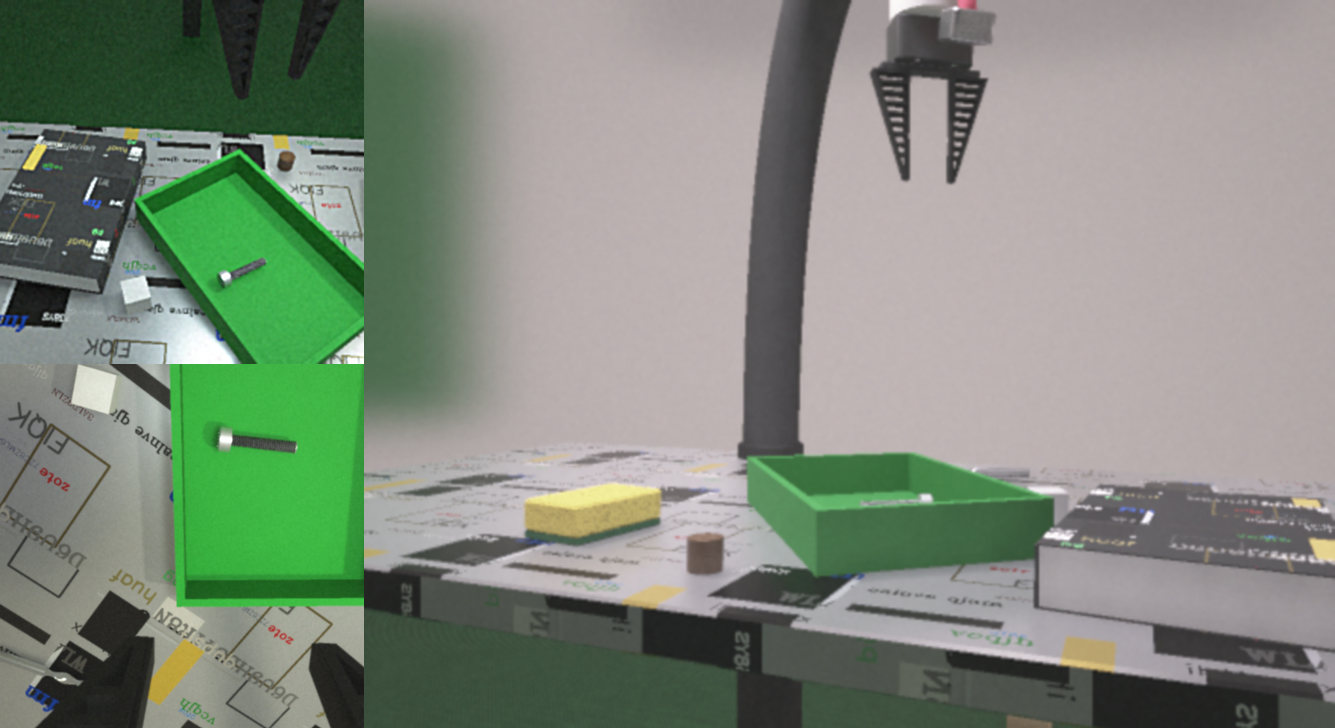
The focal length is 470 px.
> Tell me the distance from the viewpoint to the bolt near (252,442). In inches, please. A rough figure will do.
14 inches.
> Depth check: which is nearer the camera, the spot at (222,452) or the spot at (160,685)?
The spot at (222,452).
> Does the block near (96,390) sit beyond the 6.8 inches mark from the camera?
Yes.
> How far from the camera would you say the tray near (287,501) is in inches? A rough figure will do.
15 inches.
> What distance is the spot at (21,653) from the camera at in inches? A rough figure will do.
18 inches.
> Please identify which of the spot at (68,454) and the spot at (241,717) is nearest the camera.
The spot at (68,454).
